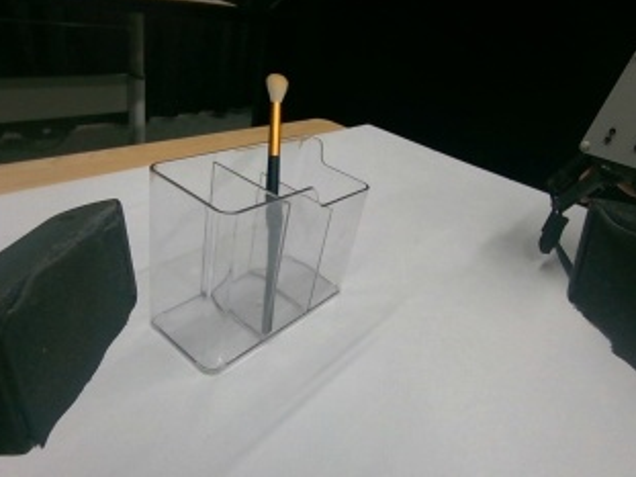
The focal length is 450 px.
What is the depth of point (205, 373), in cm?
24.4
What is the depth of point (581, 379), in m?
0.30
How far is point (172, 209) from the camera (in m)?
0.22
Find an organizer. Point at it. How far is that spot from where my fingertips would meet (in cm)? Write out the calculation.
Where the fingertips would meet: at (340, 212), depth ~ 10.8 cm
Organizer: at (250, 246), depth ~ 21.7 cm
Ahead = object depth - fingertip depth = 21.7 - 10.8 = 10.9 cm
Right of the fingertips ~ -3.9 cm
Down from the fingertips ~ 1.2 cm
Straight-line distance = sqrt(ahead**2 + right**2 + down**2) = sqrt(10.9**2 + (-3.9)**2 + 1.2**2) = 11.6 cm
